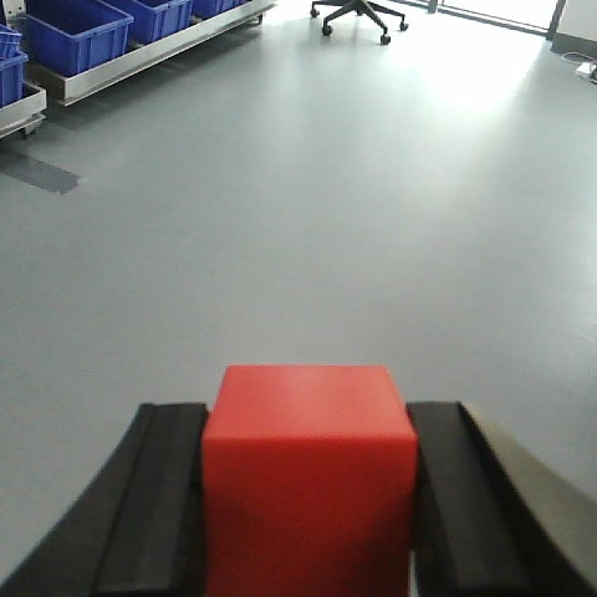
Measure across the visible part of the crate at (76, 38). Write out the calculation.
Real span ≈ 35.3 cm
Opposite edges: (29, 38), (126, 38)
Span in pixels = 126 - 29 = 97 px
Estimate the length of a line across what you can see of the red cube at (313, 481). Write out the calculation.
Real span ≈ 3.6 cm
Opposite edges: (204, 481), (414, 481)
Span in pixels = 414 - 204 = 210 px
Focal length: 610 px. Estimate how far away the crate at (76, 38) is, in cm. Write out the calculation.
Depth = focal length * real span / span in pixels = 610 * 35.3 / 97 = 222.0 cm
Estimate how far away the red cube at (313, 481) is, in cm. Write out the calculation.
Depth = focal length * real span / span in pixels = 610 * 3.6 / 210 = 10.5 cm
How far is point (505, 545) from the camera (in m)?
0.089
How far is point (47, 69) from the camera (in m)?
2.212
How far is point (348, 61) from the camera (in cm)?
338.1
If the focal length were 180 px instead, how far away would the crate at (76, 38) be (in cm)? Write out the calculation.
Depth = focal length * real span / span in pixels = 180 * 35.3 / 97 = 65.5 cm
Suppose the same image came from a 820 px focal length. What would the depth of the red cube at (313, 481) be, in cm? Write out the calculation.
Depth = focal length * real span / span in pixels = 820 * 3.6 / 210 = 14.1 cm
